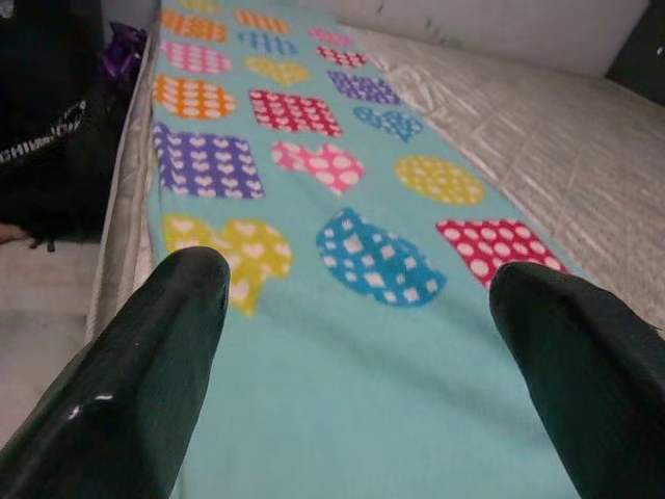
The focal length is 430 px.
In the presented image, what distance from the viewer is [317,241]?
0.424 metres

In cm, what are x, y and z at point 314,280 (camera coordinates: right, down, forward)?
(-1.8, 2.9, 37.7)

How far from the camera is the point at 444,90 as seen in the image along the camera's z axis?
98.7cm

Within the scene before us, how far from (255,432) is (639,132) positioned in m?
1.361

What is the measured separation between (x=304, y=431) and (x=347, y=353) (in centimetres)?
7.3

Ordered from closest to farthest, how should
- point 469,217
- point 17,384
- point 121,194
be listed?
point 121,194 → point 469,217 → point 17,384

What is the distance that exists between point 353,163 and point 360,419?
0.381m

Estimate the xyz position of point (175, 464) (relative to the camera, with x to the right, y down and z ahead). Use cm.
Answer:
(-2.8, 3.8, 7.3)

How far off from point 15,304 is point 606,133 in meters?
1.354

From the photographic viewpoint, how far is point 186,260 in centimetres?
9.1

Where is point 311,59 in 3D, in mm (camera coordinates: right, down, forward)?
(-50, -402, 896)

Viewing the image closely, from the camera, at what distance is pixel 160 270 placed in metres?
0.088

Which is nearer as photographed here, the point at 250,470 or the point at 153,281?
the point at 153,281

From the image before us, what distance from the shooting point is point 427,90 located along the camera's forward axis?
37.63 inches

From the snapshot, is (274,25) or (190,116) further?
(274,25)

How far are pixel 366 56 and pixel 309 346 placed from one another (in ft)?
3.061

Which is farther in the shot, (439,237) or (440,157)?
(440,157)

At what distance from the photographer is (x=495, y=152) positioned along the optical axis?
2.479 ft

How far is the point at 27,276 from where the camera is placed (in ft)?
2.591

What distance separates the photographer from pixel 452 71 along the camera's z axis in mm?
1172

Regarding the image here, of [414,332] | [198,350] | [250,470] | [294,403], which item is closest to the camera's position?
[198,350]

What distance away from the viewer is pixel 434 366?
0.328 meters

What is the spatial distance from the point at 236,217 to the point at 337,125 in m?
0.314
